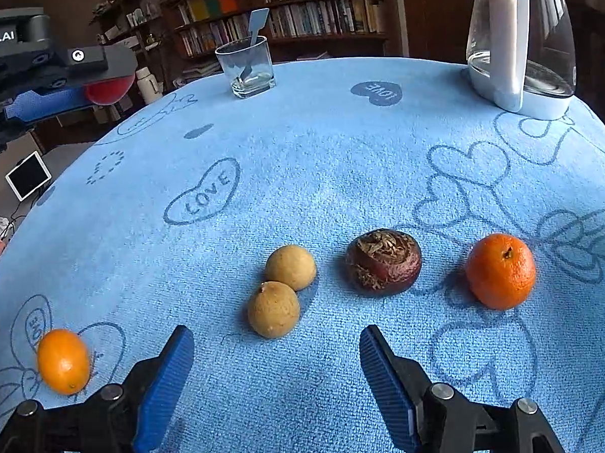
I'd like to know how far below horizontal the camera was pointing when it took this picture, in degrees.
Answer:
45
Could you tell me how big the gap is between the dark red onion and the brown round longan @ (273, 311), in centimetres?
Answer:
3
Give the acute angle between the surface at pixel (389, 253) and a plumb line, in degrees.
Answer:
79
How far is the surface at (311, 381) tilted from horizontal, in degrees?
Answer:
0
